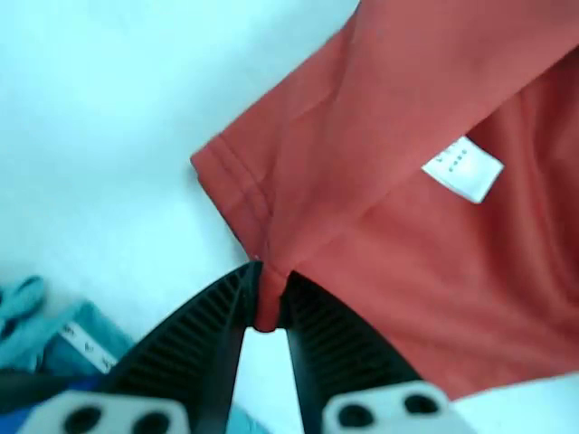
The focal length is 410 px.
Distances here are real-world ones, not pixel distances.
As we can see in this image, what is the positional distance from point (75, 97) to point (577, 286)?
0.25 m

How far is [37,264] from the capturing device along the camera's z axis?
0.21 m

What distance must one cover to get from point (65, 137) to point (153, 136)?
0.04 metres

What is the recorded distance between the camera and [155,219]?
0.20 meters

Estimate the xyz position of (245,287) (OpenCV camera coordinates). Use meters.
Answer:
(-0.013, 0.021, 0.122)

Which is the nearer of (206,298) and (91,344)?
(206,298)

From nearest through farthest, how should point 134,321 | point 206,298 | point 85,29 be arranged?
point 206,298 < point 85,29 < point 134,321

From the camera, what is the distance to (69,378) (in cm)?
21.8

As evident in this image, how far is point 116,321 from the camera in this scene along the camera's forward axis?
225 millimetres

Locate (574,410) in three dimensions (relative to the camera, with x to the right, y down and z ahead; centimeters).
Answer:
(16.6, 11.3, 23.6)

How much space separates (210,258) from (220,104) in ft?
0.25

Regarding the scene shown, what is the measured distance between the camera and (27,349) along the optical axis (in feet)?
0.64

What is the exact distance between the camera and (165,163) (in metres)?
0.20

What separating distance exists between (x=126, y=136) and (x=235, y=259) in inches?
3.13

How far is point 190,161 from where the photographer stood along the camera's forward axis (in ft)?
0.64

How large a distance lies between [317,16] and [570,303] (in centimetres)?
17.6

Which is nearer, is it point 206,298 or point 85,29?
point 206,298

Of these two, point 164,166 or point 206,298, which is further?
point 164,166

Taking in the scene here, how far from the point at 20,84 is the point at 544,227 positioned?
9.79 inches

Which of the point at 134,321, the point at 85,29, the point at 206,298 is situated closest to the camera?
the point at 206,298

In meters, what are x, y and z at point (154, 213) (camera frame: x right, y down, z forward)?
(-0.068, -0.002, 0.204)

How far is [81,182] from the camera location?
20.1cm

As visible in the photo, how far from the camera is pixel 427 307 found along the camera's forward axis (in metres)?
0.20
